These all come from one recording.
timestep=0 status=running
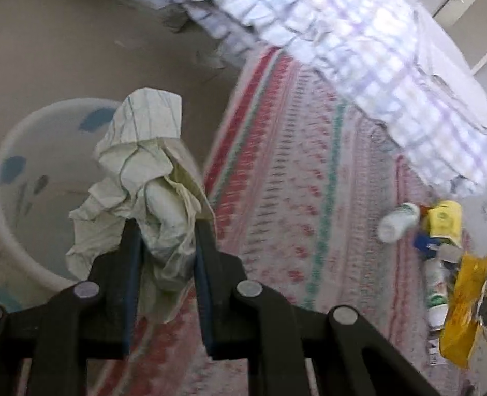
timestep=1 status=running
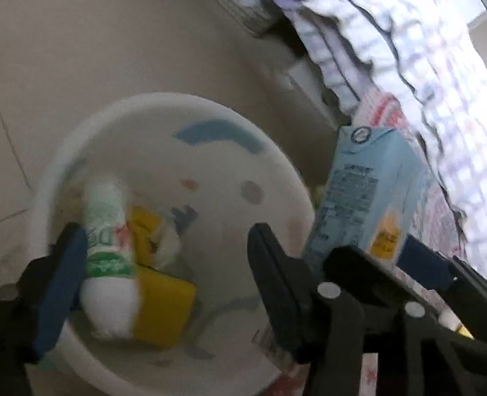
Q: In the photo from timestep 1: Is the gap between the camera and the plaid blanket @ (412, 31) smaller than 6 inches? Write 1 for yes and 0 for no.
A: 0
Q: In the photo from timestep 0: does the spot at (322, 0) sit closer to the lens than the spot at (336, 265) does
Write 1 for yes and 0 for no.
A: 0
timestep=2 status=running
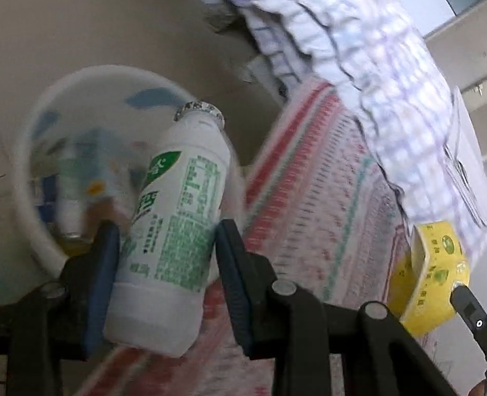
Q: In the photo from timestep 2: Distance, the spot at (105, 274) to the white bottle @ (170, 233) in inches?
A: 1.1 inches
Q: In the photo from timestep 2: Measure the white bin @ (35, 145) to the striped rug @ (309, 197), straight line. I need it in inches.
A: 10.9 inches
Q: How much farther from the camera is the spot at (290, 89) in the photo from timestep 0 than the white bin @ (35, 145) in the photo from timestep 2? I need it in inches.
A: 10.6 inches
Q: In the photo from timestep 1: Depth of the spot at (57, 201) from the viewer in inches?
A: 4.9 inches
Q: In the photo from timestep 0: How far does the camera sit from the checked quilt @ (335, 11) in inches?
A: 17.7 inches
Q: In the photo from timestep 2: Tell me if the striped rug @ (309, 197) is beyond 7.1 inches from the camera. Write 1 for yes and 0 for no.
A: 1
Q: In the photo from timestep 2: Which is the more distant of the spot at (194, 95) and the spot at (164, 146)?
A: the spot at (194, 95)
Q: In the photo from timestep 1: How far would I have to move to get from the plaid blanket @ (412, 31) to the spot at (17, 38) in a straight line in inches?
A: 24.4 inches
